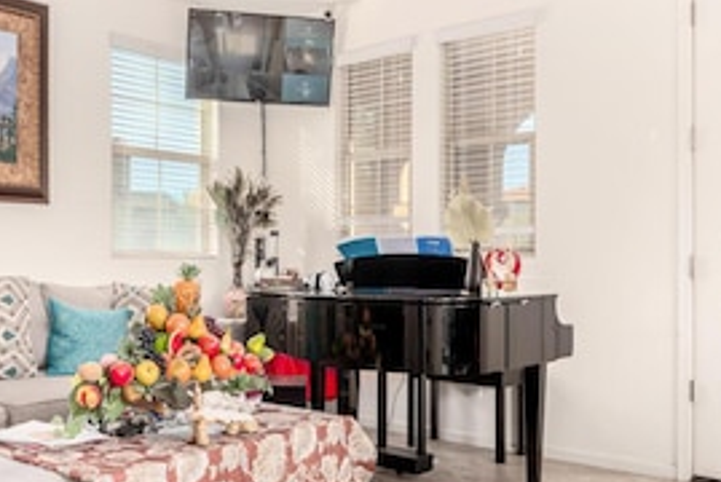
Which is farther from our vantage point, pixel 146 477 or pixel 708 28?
pixel 708 28

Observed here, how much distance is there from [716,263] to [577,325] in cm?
73

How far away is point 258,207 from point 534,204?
5.71 ft

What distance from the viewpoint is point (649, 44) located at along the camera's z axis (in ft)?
14.7

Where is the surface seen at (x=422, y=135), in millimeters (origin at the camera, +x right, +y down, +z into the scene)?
(338, -651, 5139)

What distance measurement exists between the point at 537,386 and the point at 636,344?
2.90 ft

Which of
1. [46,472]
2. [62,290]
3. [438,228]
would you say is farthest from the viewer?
[438,228]

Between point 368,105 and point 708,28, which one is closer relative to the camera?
point 708,28

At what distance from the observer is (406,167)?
523 centimetres

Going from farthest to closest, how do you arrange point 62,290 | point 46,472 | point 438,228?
point 438,228 → point 62,290 → point 46,472

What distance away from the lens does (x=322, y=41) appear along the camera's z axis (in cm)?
535

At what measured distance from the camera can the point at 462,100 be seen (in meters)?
5.05

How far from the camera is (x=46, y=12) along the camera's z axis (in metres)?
4.41

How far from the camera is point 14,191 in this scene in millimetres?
4202

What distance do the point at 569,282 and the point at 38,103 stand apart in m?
3.13

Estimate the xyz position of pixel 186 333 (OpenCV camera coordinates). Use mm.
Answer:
(-578, 303, 2549)

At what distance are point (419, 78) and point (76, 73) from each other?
212cm

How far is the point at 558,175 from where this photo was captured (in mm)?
4697

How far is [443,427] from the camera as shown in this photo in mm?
5007

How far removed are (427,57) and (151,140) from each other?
182cm

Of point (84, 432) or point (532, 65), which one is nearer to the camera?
point (84, 432)

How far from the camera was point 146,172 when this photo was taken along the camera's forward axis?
509 centimetres

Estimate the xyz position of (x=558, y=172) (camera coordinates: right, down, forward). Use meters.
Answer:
(1.03, -0.37, 4.70)
